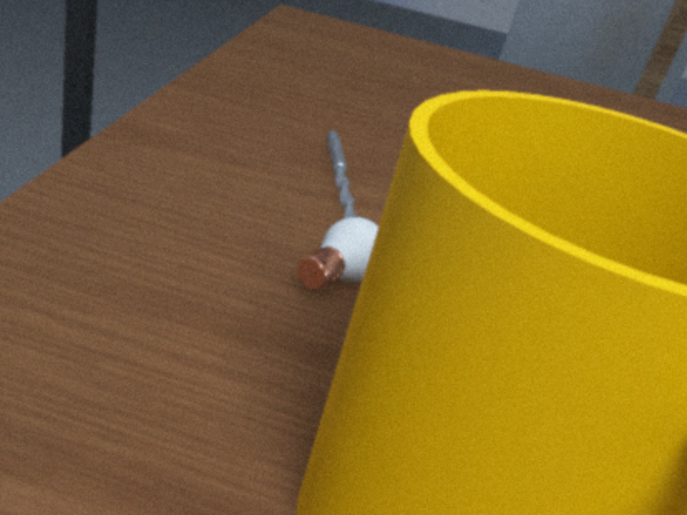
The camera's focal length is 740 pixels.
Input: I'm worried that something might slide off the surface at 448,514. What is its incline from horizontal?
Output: 90°.
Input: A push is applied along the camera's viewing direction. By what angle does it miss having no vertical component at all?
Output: 30°.
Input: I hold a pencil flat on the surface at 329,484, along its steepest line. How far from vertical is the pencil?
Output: 0°.
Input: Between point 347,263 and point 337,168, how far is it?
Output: 10.1 cm.
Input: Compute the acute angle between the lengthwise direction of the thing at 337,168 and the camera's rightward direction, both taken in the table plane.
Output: 83°.
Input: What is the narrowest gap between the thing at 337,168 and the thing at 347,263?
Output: 2.8 cm.
